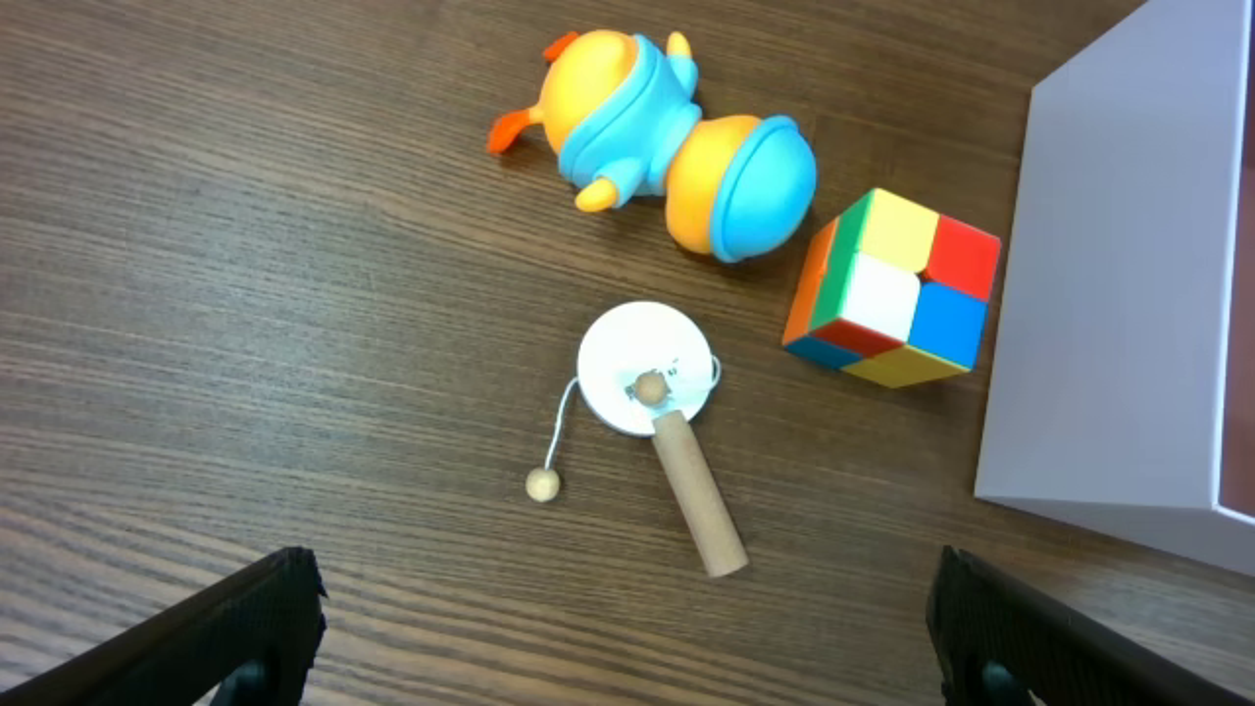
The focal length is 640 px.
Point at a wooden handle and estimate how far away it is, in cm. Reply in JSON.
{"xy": [695, 489], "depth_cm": 22.2}
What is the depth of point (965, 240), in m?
0.215
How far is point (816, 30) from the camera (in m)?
0.284
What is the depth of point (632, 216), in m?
0.255
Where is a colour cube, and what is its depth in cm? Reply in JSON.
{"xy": [887, 316], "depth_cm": 20.8}
